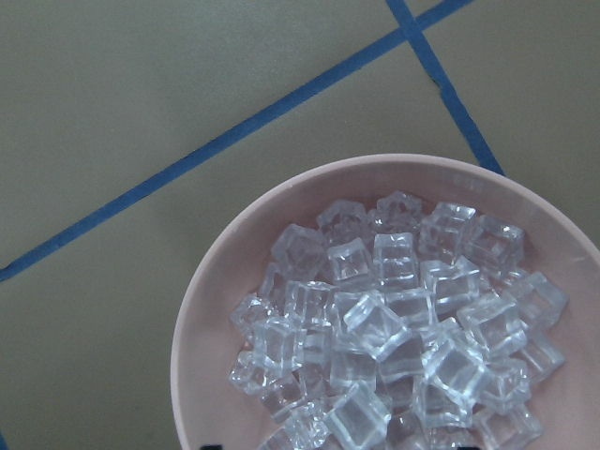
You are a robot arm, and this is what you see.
[request] In terms of depth, which comes first from the camera: the ice at x=394, y=337 or point x=530, y=75? Tell me briefly.
[reply] Closer: the ice at x=394, y=337
[request] From where this photo was taken, how far away is point x=406, y=38? Tell me briefly.
[reply] Roughly 0.28 m from the viewpoint.
[request] Between point x=491, y=402 and point x=247, y=184, which is further from where the shot was taken? Answer in a sentence.
[reply] That would be point x=247, y=184.
[request] Which one is less deep in the scene, point x=4, y=83 or point x=502, y=221? Answer in a sentence.
[reply] Point x=502, y=221 is closest.
[request] What is the depth value of point x=420, y=61? Answer in a sentence.
[reply] I'd estimate 0.28 m.
